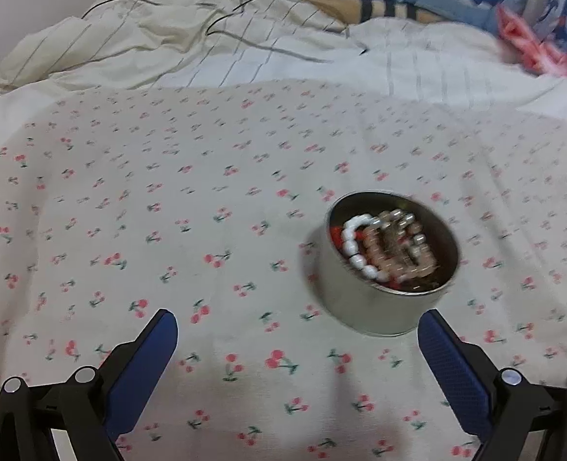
Report the depth value at pixel (349, 129).
Answer:
Approximately 34.2 cm
Measure pixel (349, 129) to pixel (117, 36), straight line.
Answer:
Approximately 49.3 cm
How far off is pixel (117, 36) from whoever took this picture?
Answer:
Approximately 43.2 cm
Please determine how far apart pixel (432, 193) and pixel (233, 444) are.
Answer:
Approximately 28.0 cm
Camera distance of pixel (432, 193)?
Answer:
Approximately 27.9 cm
